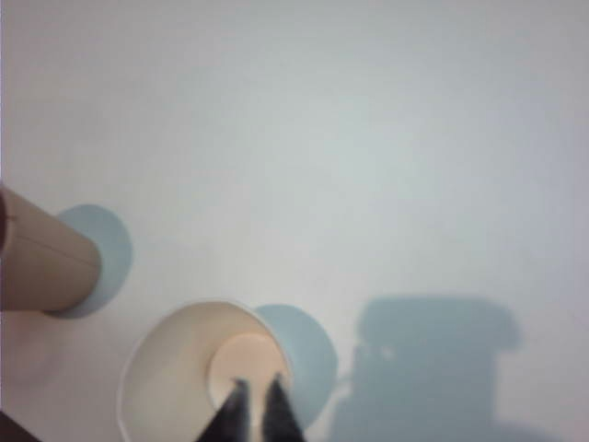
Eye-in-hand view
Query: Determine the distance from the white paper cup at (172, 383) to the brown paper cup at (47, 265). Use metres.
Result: 0.095 metres
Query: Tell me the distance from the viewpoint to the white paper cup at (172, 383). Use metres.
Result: 0.213 metres
